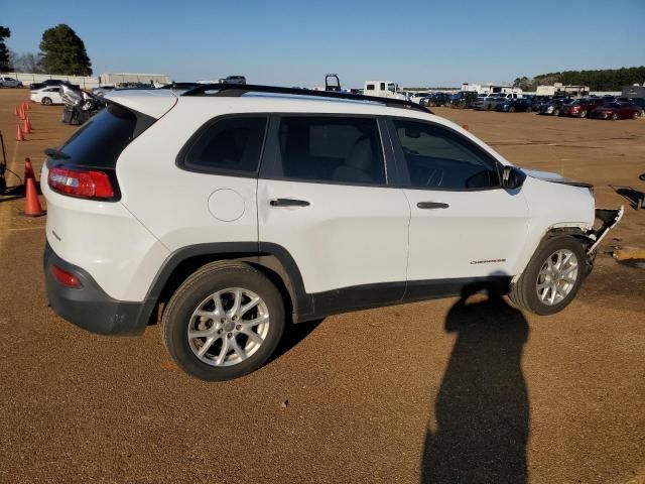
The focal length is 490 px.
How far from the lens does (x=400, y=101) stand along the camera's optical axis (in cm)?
371

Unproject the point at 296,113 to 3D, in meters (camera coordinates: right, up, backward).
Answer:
(-0.17, 0.86, -3.25)

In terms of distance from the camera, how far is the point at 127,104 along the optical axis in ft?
9.77

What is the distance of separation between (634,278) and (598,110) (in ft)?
127

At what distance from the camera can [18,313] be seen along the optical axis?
407 centimetres

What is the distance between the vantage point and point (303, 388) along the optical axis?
3.20m

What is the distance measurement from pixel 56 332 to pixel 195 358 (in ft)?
4.69

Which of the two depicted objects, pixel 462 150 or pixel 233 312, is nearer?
pixel 233 312

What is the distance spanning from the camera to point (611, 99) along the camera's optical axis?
42.2 metres

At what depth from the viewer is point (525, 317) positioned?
4.34m

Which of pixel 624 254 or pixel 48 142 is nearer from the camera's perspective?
pixel 624 254

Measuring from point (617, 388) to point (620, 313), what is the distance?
145cm

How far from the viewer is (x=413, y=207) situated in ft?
11.3

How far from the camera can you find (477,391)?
10.6 feet

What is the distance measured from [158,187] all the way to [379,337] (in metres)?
2.10

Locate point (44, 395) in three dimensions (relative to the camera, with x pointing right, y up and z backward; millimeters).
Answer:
(-1718, -951, -3006)

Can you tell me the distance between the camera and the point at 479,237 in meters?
3.78

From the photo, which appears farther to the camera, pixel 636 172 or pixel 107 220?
pixel 636 172

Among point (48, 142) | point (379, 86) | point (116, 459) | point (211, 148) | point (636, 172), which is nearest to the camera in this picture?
point (116, 459)

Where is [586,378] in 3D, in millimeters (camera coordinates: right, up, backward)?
(1849, -958, -3408)

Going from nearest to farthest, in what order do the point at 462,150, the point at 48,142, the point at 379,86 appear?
the point at 462,150 < the point at 48,142 < the point at 379,86

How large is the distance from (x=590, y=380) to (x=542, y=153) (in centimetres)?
1413

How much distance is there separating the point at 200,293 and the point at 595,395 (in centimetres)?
266
